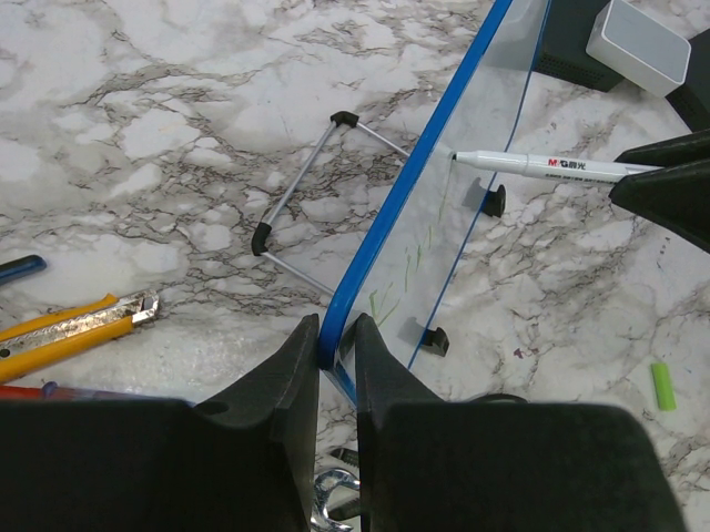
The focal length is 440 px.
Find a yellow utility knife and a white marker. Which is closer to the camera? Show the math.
Yellow utility knife: at (46, 340), depth ~ 27.5 cm
White marker: at (558, 169), depth ~ 17.9 cm
Depths: 17.9 < 27.5
Closer: white marker
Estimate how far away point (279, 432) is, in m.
0.069
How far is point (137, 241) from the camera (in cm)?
31.6
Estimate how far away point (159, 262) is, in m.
0.316
